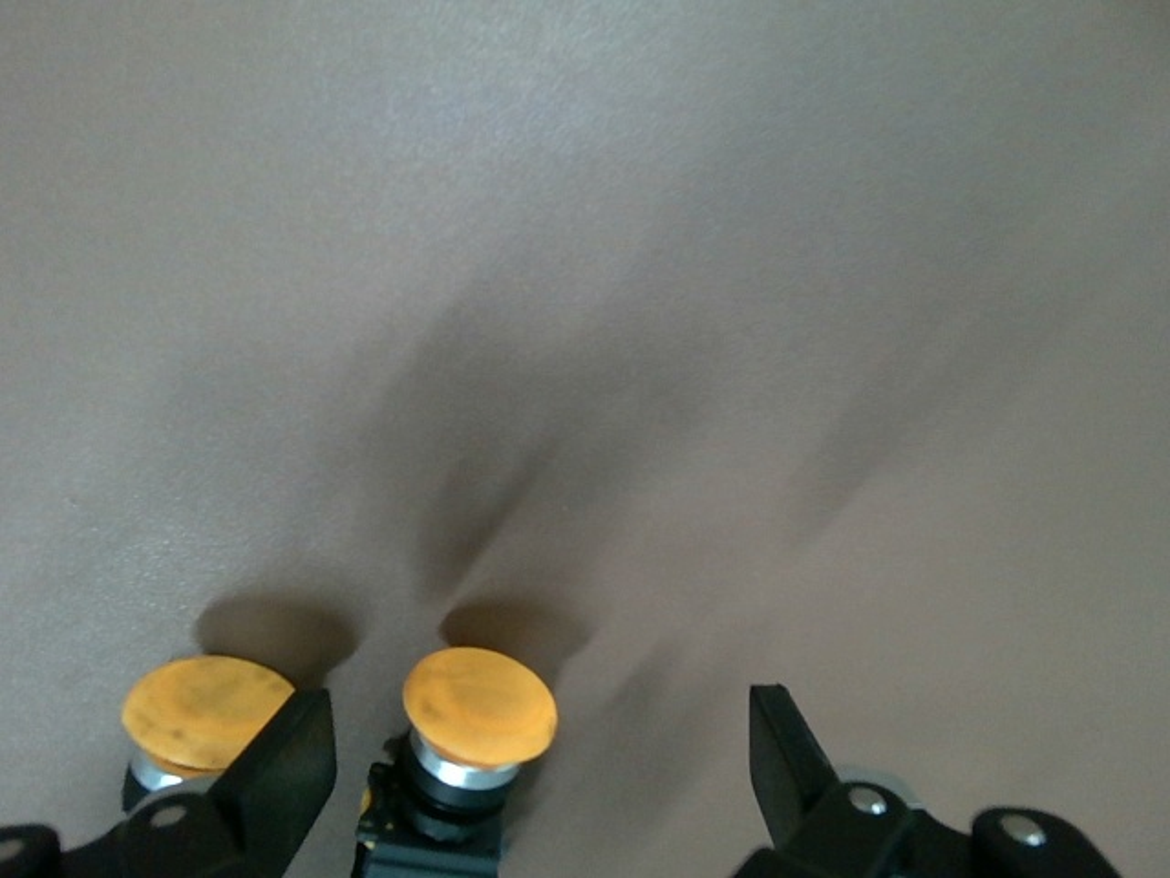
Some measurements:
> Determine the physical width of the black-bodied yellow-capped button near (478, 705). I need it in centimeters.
3.7 cm
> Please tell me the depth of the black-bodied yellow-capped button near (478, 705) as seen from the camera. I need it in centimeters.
16.5 cm
